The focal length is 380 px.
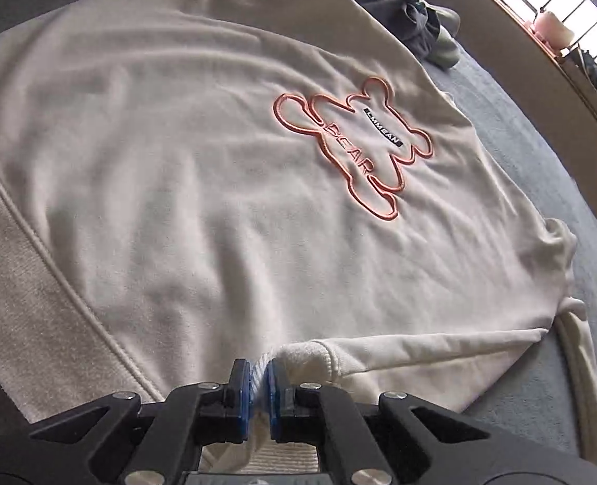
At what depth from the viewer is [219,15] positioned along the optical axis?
0.341 meters

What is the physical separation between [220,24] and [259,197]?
204 mm

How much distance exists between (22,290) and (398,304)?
230mm

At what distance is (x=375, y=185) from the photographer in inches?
12.10

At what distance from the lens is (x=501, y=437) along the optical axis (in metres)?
0.063

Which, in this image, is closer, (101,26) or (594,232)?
(101,26)

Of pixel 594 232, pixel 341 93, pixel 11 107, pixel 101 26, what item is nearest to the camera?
pixel 11 107

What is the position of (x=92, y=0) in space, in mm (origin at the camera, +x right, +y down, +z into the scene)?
(-178, -227, 268)

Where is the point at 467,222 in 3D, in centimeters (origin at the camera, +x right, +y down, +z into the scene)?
(16.2, -2.1, 34.9)

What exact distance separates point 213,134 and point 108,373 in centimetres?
16.9

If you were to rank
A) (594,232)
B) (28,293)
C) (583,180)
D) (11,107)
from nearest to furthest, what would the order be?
(28,293) < (11,107) < (594,232) < (583,180)

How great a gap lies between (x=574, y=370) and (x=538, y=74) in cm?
134.2

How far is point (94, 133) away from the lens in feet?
0.699

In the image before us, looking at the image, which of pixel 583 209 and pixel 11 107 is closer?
pixel 11 107

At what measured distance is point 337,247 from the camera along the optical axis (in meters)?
0.259

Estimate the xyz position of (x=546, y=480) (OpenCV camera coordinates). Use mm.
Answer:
(45, 39, 48)

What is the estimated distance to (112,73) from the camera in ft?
0.793

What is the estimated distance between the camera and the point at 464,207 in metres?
0.361

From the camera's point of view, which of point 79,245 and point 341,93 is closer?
point 79,245

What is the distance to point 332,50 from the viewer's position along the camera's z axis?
0.394 m

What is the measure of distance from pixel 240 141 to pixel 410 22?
0.372 meters

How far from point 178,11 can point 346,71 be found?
0.589 ft

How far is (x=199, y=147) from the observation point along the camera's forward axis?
0.806 ft
